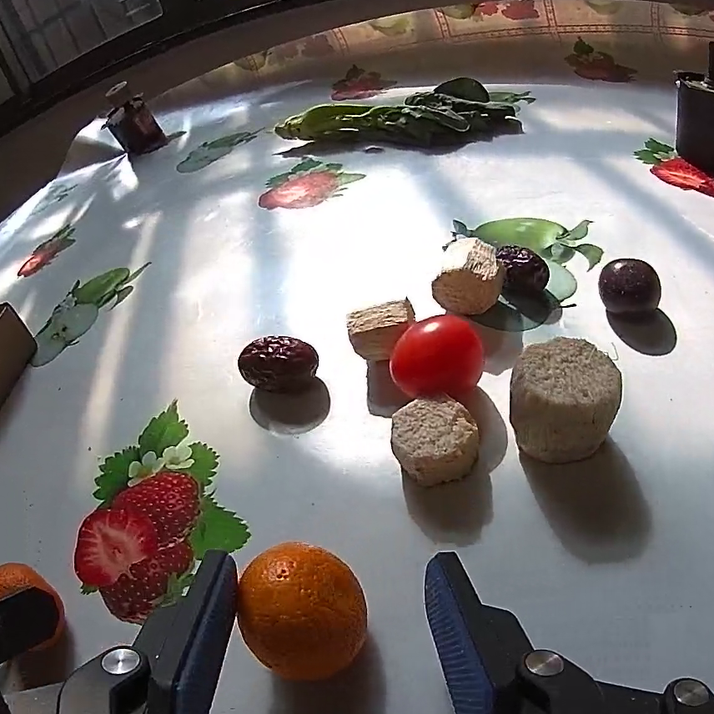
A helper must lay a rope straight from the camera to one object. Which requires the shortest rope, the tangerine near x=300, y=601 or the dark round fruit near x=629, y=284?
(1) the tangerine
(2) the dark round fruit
1
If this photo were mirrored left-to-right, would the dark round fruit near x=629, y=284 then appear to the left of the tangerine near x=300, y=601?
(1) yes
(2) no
1
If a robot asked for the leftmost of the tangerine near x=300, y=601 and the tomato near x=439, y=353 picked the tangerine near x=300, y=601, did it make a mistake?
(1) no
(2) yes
1
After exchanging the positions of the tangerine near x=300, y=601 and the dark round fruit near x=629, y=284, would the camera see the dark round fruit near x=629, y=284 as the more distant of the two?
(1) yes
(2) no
2
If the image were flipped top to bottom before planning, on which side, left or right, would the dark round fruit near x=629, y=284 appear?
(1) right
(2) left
1
